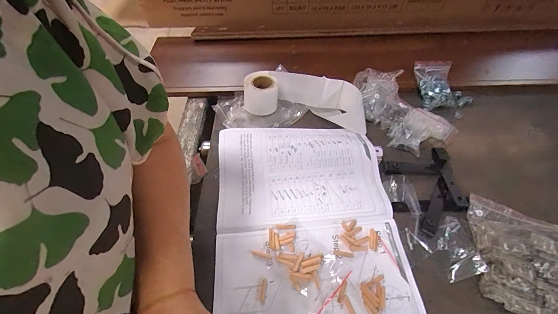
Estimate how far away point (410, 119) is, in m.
0.53
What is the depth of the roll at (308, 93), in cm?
54.7
